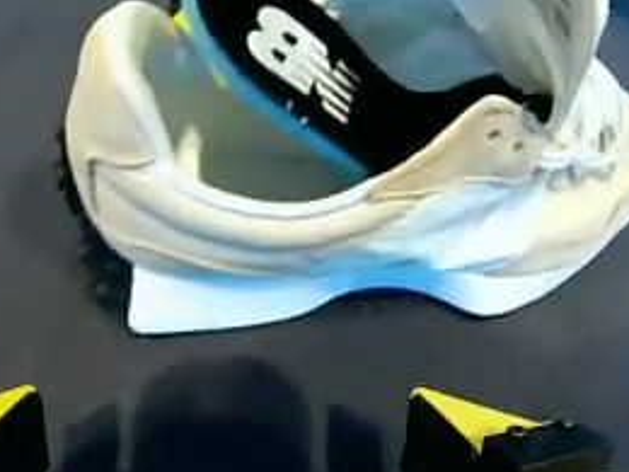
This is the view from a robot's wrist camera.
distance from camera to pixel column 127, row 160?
approximately 12.8 cm

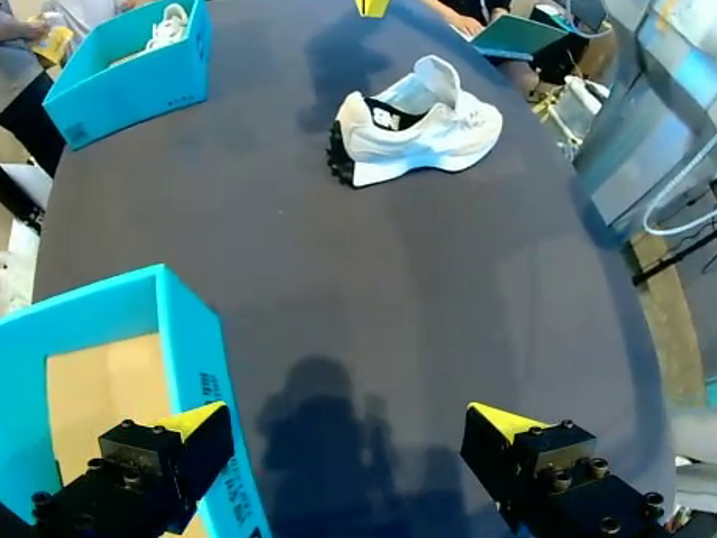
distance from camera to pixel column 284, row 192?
approximately 42.8 cm

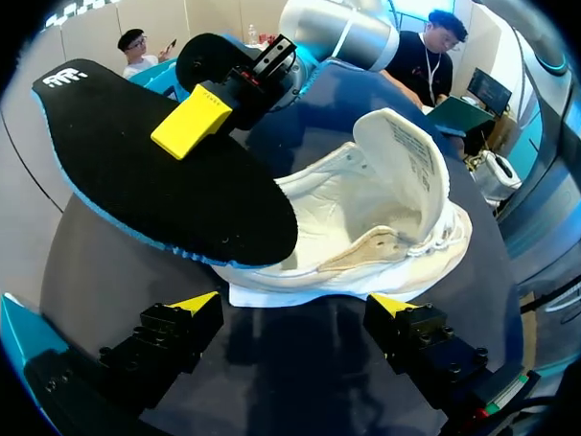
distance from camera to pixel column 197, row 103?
approximately 8.4 cm

